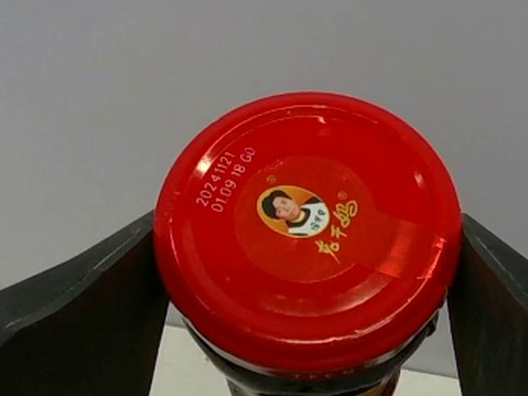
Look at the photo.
For the red lid, the width is 6.2 centimeters.
